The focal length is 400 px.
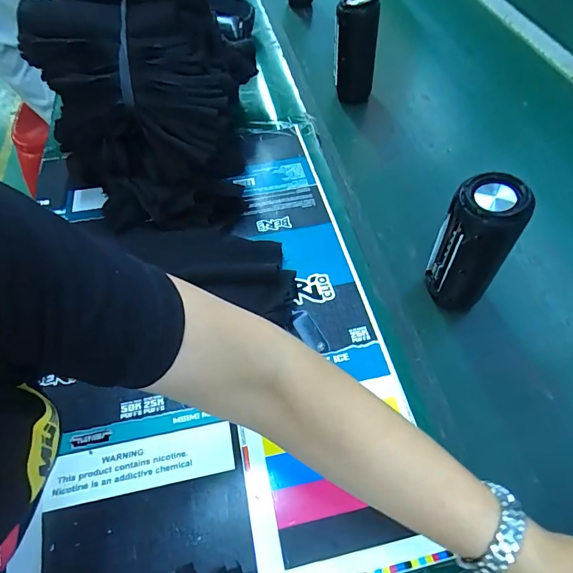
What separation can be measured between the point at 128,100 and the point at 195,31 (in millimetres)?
146

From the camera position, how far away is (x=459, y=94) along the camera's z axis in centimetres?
64.2

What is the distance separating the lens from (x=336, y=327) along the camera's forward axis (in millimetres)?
409

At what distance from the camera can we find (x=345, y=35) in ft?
1.831

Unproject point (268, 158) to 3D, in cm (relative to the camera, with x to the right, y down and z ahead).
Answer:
(-2.5, -18.1, 55.8)

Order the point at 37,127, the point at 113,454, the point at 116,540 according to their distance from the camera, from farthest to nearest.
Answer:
1. the point at 37,127
2. the point at 113,454
3. the point at 116,540

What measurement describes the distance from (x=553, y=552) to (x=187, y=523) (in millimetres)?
250

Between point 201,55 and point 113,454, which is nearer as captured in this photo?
point 113,454

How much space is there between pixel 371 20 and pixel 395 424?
0.520 metres

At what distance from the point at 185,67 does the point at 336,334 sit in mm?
317

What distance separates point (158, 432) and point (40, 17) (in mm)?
427

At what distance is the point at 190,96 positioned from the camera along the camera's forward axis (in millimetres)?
406

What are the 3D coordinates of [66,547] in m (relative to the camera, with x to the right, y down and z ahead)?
(-0.166, 0.196, 0.297)

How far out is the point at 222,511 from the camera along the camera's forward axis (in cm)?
31.7

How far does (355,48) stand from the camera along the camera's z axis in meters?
0.572

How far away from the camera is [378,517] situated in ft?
1.021

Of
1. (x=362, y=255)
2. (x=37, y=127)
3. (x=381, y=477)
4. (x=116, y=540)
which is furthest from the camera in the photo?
(x=37, y=127)

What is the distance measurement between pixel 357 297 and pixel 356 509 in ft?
0.660

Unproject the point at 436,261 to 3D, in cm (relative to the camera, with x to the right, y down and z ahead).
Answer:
(15.4, -2.5, 40.7)

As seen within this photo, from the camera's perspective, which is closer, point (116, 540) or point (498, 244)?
point (116, 540)

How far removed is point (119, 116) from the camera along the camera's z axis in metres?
0.410

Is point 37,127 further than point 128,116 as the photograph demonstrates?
Yes

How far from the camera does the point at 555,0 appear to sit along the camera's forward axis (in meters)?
1.226
